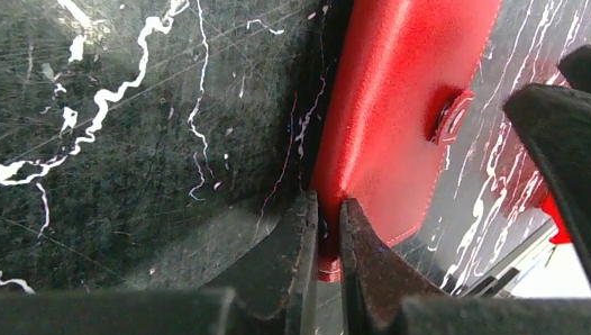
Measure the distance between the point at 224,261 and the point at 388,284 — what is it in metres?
0.09

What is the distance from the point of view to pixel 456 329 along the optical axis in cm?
3.2

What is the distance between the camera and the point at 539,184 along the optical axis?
460 millimetres

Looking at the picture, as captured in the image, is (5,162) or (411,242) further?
(411,242)

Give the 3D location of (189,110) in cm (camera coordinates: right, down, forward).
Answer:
(-2.6, -1.4, 12.3)

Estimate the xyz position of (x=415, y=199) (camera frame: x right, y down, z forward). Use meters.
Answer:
(0.045, 0.012, 0.179)

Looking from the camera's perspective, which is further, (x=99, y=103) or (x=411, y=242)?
(x=411, y=242)

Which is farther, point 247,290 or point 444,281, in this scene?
point 444,281

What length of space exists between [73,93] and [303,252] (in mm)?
56

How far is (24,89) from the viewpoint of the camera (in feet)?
0.31

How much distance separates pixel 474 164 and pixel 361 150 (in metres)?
0.18

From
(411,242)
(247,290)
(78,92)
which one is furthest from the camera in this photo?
(411,242)

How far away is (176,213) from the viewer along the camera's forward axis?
0.14m

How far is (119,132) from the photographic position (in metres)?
0.11

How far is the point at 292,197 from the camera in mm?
171

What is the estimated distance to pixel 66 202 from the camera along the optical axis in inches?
4.38

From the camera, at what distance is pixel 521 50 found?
0.866 ft

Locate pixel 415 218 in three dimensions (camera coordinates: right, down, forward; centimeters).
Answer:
(4.7, 2.0, 18.9)

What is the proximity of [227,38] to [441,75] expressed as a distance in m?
0.07

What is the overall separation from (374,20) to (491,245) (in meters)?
0.35

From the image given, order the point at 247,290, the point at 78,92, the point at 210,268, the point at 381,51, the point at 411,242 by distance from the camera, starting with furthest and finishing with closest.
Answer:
1. the point at 411,242
2. the point at 210,268
3. the point at 381,51
4. the point at 78,92
5. the point at 247,290

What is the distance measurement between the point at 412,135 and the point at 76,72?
0.10m

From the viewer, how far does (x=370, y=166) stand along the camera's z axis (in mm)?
145
